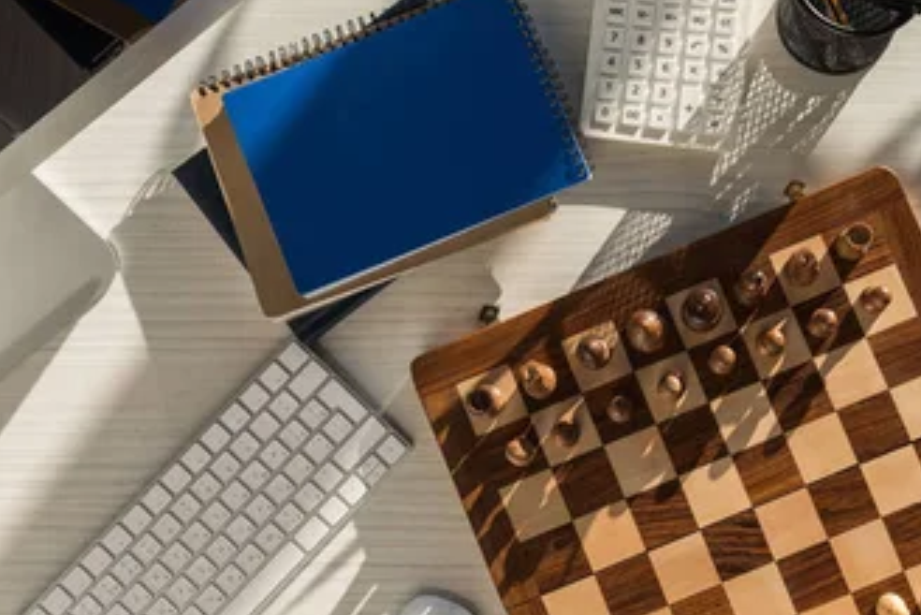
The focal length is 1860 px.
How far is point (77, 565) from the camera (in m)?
1.14
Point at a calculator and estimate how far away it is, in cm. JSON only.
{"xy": [669, 15], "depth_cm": 111.6}
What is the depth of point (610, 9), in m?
1.11
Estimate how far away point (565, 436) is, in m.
1.12
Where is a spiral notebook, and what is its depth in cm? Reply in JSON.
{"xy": [388, 144], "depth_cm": 108.8}
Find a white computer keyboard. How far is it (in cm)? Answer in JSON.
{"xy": [209, 543], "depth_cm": 113.4}
